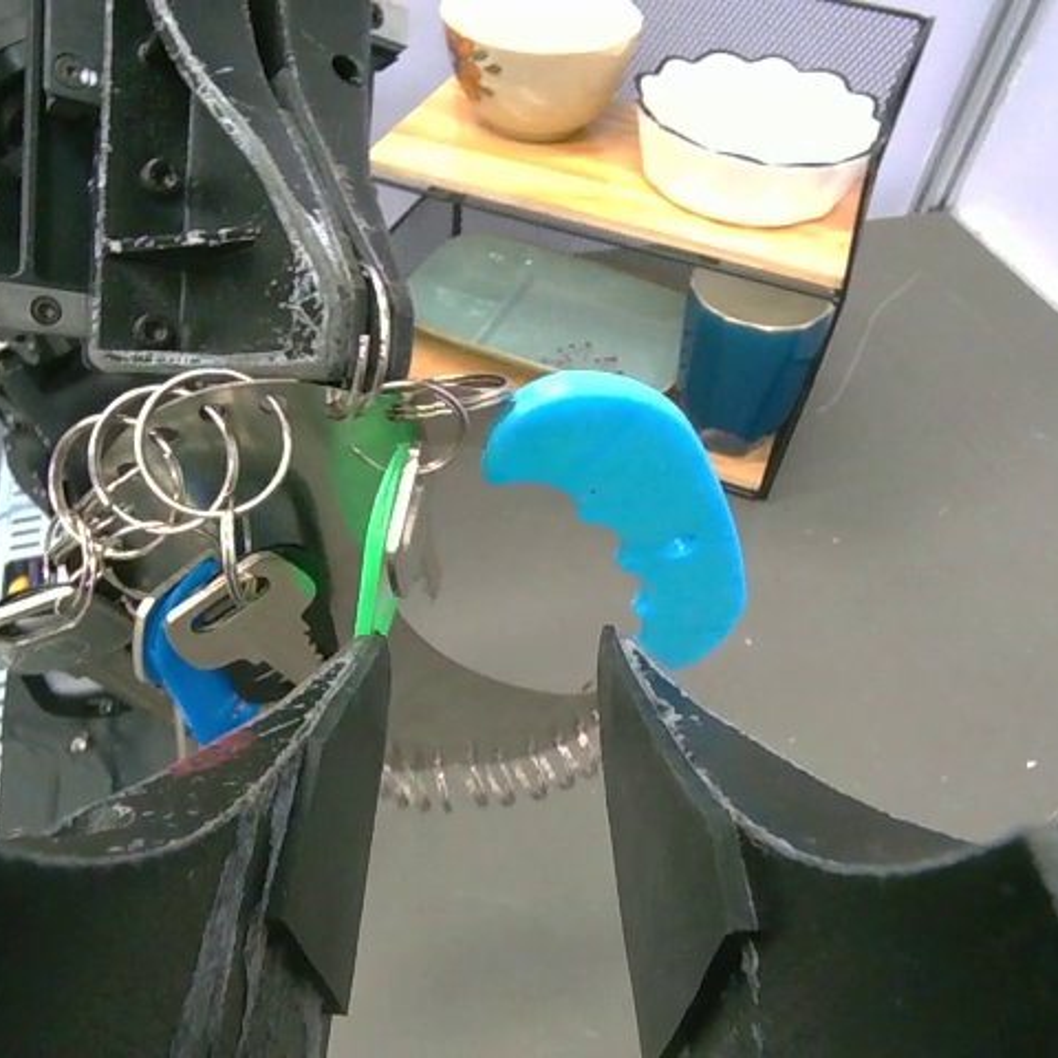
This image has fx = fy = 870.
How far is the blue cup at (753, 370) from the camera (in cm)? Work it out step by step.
Physical size ≈ 7.5 cm
Edges: (681, 353), (803, 383)
Size in pixels = √((803 − 681)² + (383 − 353)²) = 126 px
Distance from the camera = focal length × physical size ÷ size in pixels = 870 × 7.5 ÷ 126 = 51.8 cm
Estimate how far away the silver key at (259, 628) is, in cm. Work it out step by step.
Physical size ≈ 2.2 cm
Edges: (203, 667), (306, 596)
Size in pixels = √((306 − 203)² + (667 − 596)²) = 125 px
Distance from the camera = focal length × physical size ÷ size in pixels = 870 × 2.2 ÷ 125 = 15.3 cm
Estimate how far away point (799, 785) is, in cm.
8.6
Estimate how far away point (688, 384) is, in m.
0.547
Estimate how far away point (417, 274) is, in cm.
65.4
